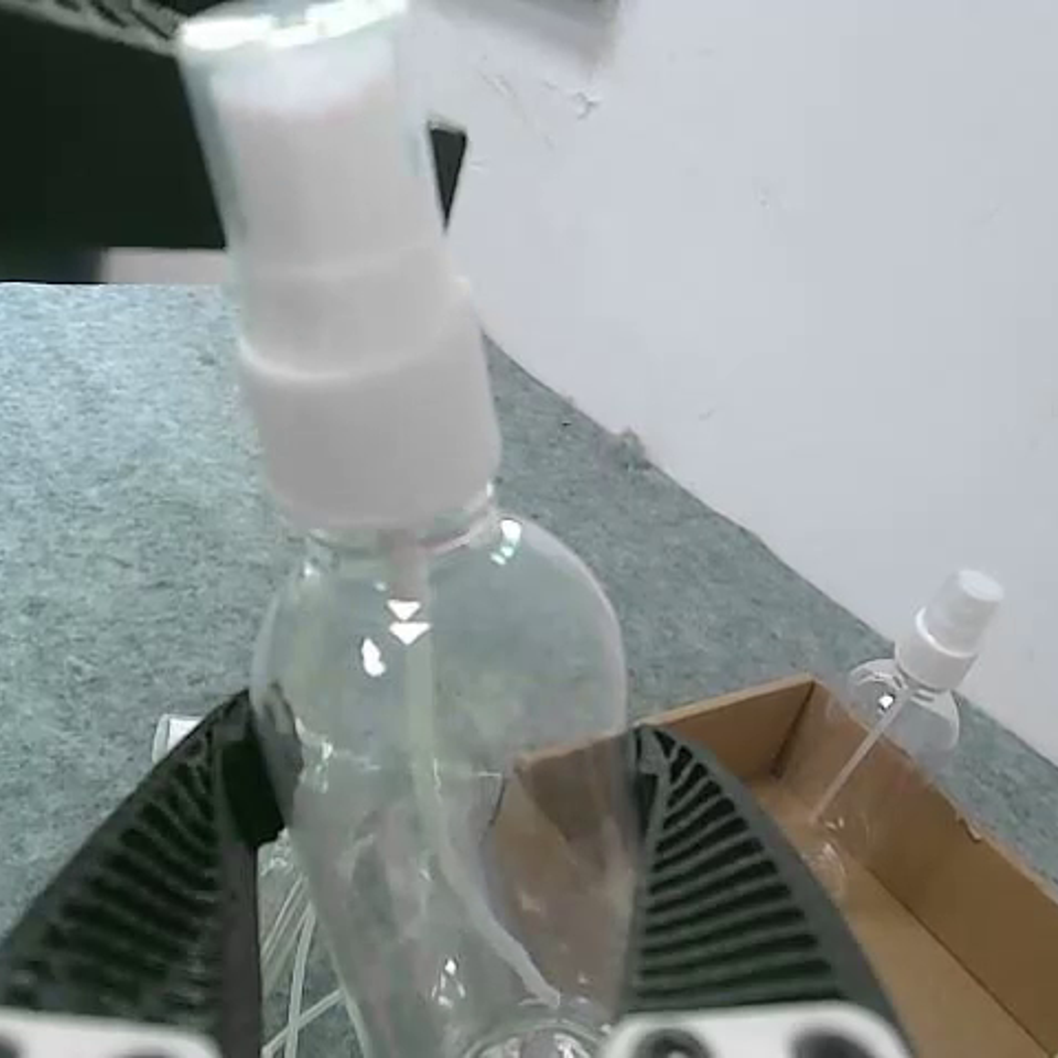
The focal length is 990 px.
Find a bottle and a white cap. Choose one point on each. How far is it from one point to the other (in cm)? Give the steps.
Bottle: at (898, 699), depth ~ 34.1 cm
White cap: at (937, 651), depth ~ 32.2 cm
Offset in the image plane ~ 2.0 cm
Depth offset = 34.1 - 32.2 = 1.9 cm
Straight-line distance = sqrt(offset in the image plane**2 + depth offset**2) = sqrt(2.0**2 + 1.9**2) = 2.8 cm
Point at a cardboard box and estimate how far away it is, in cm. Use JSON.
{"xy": [990, 968], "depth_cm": 35.4}
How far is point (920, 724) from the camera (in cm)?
34.1
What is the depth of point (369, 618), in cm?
10.9
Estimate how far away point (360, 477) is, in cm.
10.0
